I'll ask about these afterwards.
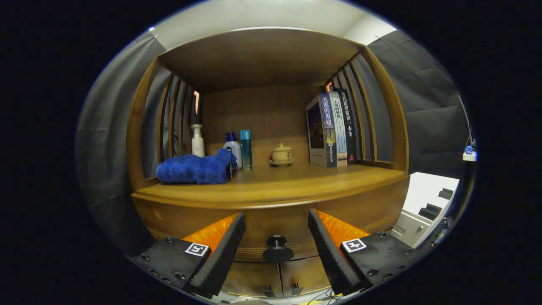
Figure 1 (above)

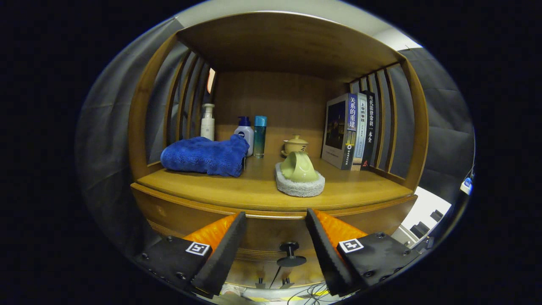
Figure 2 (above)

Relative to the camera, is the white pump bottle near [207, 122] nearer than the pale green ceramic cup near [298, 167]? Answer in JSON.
{"value": false}
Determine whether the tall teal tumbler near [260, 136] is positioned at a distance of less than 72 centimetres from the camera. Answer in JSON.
{"value": true}
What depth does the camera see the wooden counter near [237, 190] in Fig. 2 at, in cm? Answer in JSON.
{"value_cm": 18.8}
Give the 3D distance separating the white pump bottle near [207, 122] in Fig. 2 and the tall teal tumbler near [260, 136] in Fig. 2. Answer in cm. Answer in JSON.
{"value_cm": 17.1}
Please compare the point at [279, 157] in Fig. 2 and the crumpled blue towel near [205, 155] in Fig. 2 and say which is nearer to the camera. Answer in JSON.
{"value": "crumpled blue towel near [205, 155] in Fig. 2"}
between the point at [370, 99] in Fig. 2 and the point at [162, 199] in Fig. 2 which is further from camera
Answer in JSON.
{"value": "point at [370, 99] in Fig. 2"}
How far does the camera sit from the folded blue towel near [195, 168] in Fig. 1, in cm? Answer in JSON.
{"value_cm": 22.6}
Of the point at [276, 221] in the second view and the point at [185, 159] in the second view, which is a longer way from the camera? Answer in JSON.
{"value": "point at [185, 159] in the second view"}
